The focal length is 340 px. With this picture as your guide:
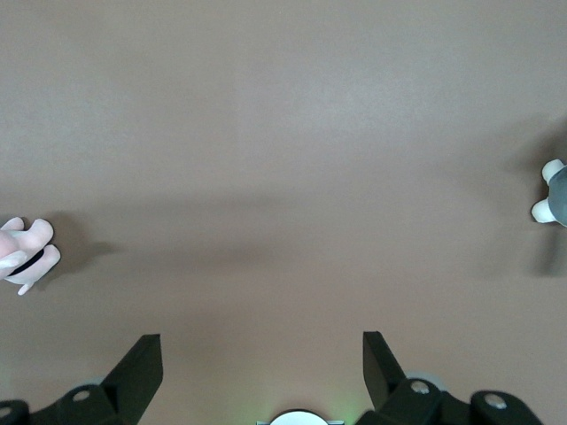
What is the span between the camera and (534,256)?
0.626 metres

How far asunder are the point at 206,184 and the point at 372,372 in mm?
532

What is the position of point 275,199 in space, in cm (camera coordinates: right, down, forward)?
(-1.8, -2.6, 62.5)

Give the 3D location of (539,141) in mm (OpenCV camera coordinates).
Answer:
(439, -126, 586)

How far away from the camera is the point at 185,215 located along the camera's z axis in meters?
0.637

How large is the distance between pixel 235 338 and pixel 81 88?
1.787 ft

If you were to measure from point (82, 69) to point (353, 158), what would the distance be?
49.7cm

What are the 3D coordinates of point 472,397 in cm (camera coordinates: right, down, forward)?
(5.5, 5.4, 10.0)

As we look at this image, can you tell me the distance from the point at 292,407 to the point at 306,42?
70.6 cm

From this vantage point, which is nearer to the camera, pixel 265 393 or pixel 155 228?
pixel 155 228

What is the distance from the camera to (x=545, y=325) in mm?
652

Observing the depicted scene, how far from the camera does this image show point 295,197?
62.2 cm

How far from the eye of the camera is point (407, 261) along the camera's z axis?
2.092 ft

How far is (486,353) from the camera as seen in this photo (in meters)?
0.668

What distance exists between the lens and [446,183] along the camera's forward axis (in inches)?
23.90

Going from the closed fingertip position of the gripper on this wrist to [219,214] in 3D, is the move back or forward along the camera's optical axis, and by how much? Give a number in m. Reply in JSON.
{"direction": "forward", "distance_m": 0.470}

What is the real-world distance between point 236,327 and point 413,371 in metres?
0.365

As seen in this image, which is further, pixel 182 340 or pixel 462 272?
pixel 182 340

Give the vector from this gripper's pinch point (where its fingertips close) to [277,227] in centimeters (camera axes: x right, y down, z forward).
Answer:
(-0.4, -3.4, 47.1)

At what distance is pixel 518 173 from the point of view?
598 millimetres

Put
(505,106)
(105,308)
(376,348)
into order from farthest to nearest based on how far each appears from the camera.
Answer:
(105,308), (505,106), (376,348)

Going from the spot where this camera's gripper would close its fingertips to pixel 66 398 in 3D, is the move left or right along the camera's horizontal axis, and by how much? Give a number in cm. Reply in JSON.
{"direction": "left", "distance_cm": 5.6}

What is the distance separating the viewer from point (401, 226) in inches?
24.61

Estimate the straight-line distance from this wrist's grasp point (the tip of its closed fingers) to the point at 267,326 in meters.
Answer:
0.536

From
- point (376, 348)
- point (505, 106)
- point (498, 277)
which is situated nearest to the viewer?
point (376, 348)
